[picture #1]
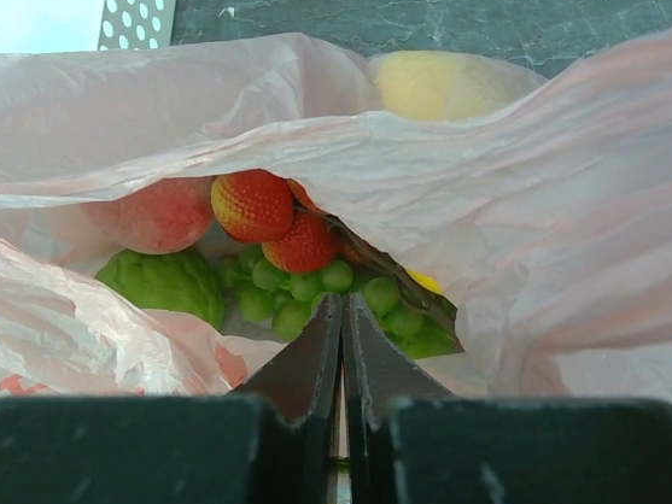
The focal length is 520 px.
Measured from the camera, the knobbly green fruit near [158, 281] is 0.275 m away.
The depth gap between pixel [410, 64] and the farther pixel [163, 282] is 0.043 m.
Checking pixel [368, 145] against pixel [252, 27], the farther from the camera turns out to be pixel [252, 27].
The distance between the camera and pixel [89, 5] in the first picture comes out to 0.381 m.
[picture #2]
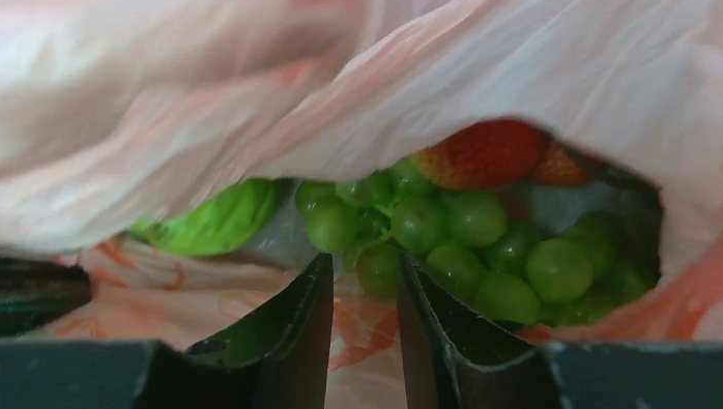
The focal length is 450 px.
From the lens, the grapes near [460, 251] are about 0.153 m away.
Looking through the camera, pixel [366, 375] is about 0.155 m away.
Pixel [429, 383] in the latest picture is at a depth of 0.072 m.
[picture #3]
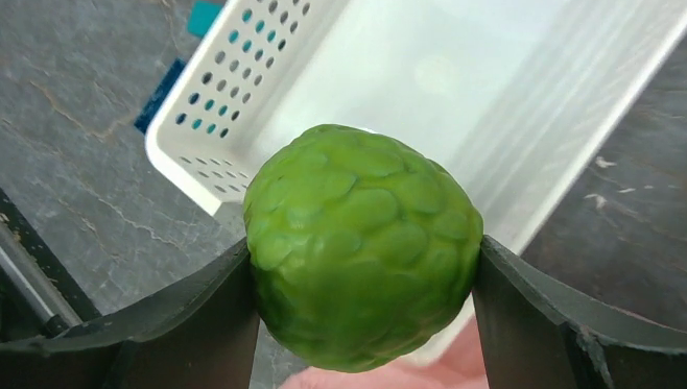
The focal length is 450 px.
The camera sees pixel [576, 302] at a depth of 0.086 m.
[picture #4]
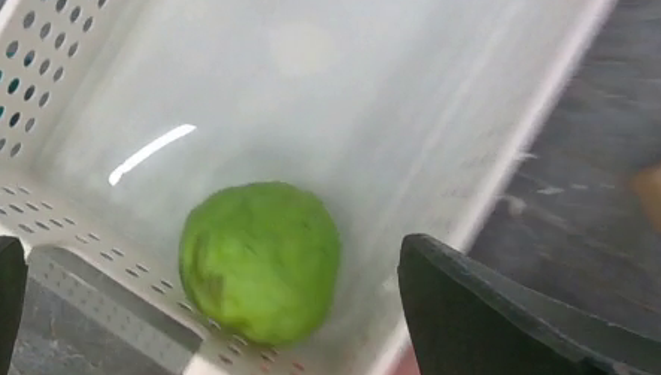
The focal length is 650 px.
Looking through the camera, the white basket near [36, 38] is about 0.275 m away.
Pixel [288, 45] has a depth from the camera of 0.332 m.
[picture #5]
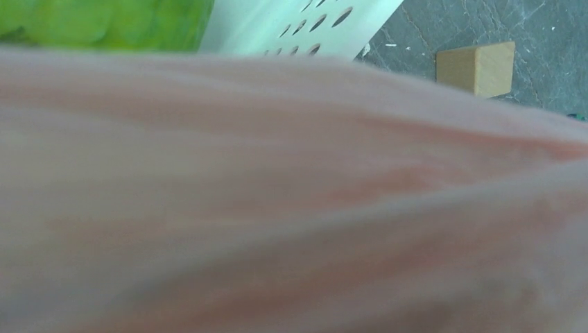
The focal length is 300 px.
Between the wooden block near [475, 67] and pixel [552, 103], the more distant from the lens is pixel [552, 103].
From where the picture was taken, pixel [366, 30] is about 0.081 m away.
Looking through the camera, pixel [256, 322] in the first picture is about 0.295 m away.
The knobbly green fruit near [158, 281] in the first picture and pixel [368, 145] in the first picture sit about 0.165 m from each other.
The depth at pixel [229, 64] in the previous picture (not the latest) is 0.331 m.
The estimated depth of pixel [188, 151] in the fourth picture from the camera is 0.328 m.
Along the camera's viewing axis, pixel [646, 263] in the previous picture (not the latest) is 0.333 m out.
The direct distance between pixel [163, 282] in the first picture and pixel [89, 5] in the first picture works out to 0.241 m.
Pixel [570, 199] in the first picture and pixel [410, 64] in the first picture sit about 0.099 m from each other.
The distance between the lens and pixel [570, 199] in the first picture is 0.177 m.
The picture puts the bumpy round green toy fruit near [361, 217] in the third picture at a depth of 0.111 m.
